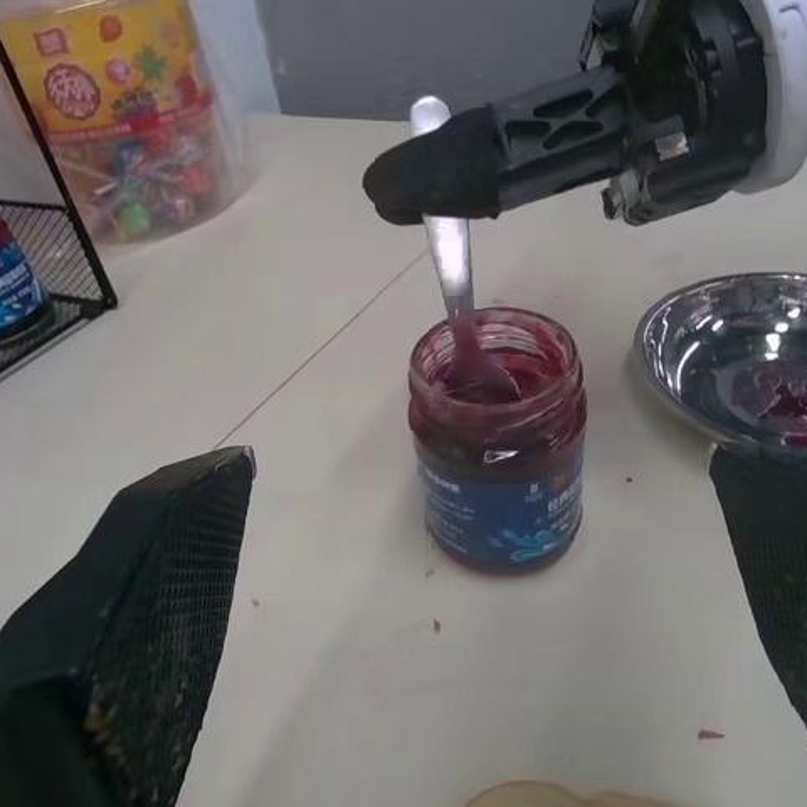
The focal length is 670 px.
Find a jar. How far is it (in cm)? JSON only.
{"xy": [498, 463], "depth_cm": 19.9}
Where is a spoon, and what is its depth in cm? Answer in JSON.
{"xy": [474, 370], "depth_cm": 21.1}
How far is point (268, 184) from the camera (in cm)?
58.9
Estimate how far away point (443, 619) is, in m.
0.22
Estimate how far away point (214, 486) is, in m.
0.08
